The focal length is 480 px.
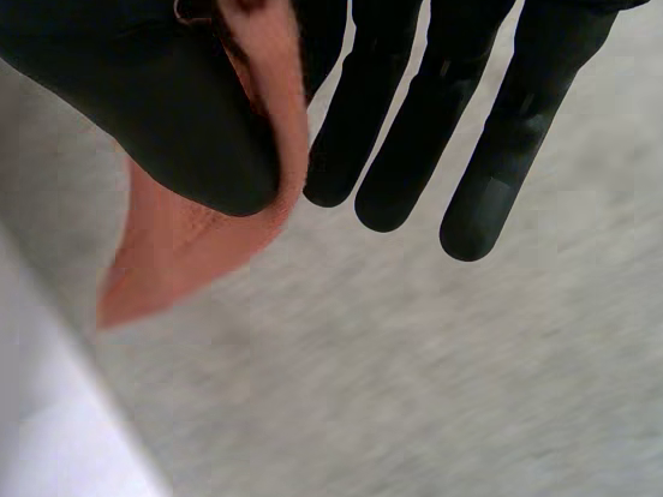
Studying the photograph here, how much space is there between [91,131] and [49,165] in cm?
6.4

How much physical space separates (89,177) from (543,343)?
1.792 ft

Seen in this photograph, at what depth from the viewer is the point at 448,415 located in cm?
52.4

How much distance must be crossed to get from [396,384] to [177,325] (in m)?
0.257

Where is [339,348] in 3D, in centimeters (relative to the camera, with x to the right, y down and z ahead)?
(0.9, 11.2, 52.9)

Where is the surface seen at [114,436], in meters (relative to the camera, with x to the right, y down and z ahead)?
(-0.236, 0.205, 0.509)

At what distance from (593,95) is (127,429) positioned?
64.4 centimetres

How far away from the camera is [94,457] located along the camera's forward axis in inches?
18.24

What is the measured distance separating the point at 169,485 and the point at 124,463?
2.60 inches

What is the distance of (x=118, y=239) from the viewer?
0.541 metres

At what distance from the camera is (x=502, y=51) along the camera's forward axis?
0.530 meters

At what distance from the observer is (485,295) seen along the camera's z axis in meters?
0.526

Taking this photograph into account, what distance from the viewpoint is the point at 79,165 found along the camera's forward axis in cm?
53.9

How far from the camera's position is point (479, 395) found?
20.60 inches

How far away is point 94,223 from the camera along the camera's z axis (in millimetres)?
541

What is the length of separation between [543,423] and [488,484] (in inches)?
3.56

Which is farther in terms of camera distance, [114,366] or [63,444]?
[114,366]

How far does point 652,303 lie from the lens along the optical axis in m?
0.519

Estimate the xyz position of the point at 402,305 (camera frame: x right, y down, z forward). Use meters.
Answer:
(0.079, 0.063, 0.529)
